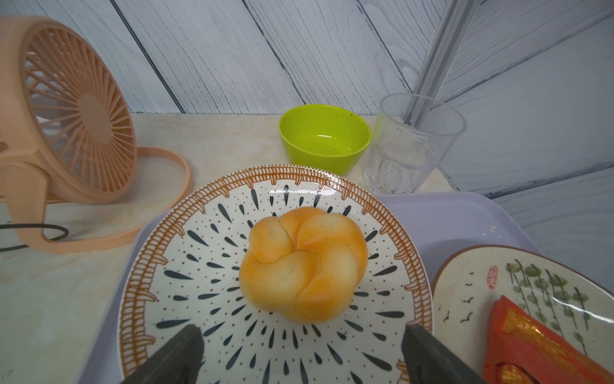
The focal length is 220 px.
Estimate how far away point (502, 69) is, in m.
0.278
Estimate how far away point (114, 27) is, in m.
0.287
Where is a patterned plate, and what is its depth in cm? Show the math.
Location: (182, 290)
Opposite edges: (129, 274), (425, 274)
Size in pixels = 425 - 129 = 296 px
Real size ≈ 19.8 cm
Distance = focal length * real size / size in pixels = 220 * 19.8 / 296 = 14.7 cm
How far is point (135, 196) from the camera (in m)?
0.231
